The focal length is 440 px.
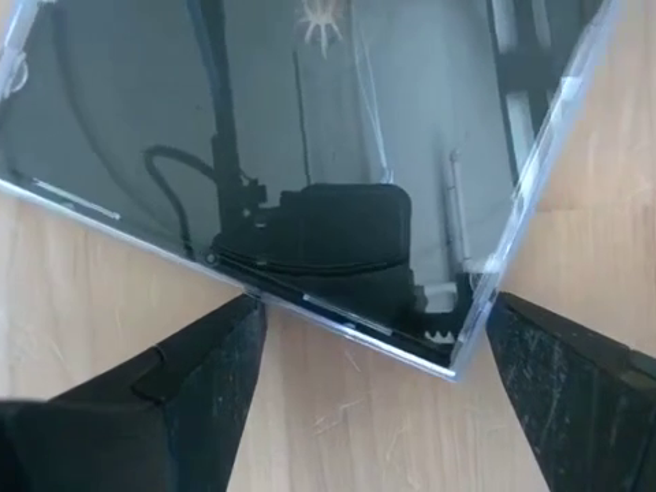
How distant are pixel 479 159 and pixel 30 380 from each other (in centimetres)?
12.2

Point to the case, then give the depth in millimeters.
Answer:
(462, 358), 107 millimeters

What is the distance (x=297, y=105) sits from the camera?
0.354 ft

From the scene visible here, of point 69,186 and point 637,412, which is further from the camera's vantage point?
point 69,186

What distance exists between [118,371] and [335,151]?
0.221 ft

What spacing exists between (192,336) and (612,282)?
98 millimetres

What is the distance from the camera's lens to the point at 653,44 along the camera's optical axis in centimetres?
10.8

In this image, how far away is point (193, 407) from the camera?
7.1cm

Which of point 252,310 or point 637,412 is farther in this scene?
point 252,310

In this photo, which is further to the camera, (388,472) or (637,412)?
(388,472)

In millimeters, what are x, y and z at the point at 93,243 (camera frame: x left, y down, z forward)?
(57, -1, 109)

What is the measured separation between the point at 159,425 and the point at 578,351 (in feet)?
0.218

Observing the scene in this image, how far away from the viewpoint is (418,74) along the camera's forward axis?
10.7cm

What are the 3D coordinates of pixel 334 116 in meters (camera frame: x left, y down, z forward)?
(-0.002, -0.031, 0.108)

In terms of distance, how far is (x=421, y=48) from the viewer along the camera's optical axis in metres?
0.107

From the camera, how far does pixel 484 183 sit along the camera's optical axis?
108 millimetres

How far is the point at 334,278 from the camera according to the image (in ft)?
0.355

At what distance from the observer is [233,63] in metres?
0.108
